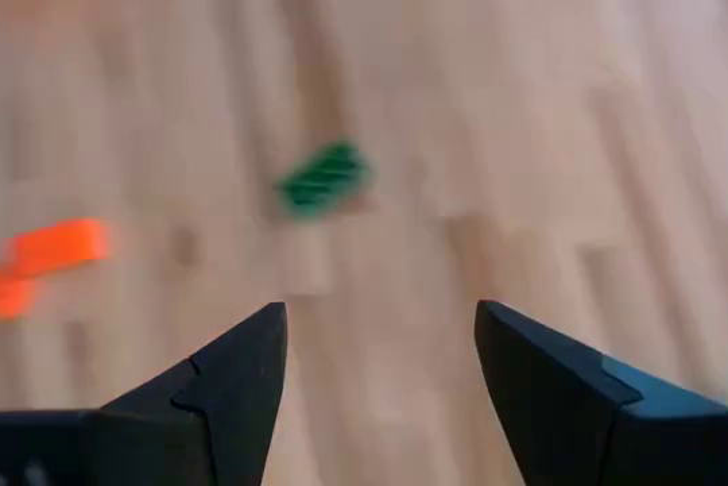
Distance between end-effector fingertips and the green block @ (324, 182)? [cm] Reply in plain English.
22.1 cm away.

does the orange block @ (69, 243) fall within 10 cm of gripper tips
(yes/no)
No.

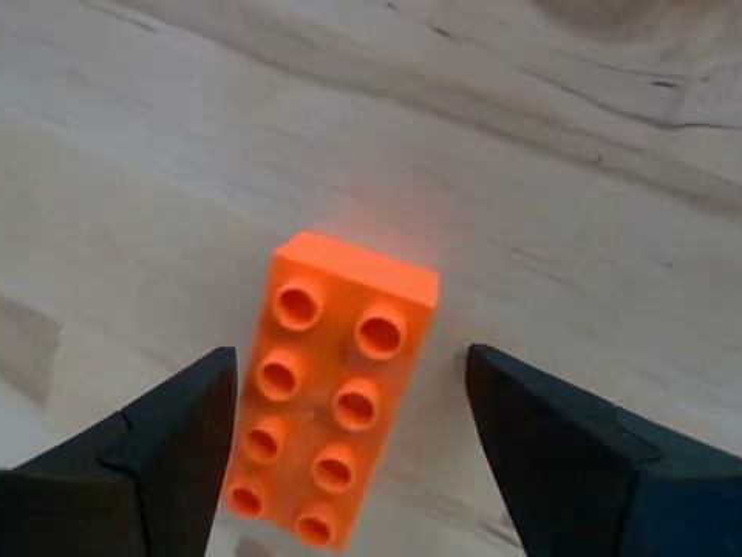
Distance between end-effector fingertips and the orange block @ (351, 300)? [cm] Reply in plain English.
2.2 cm away.

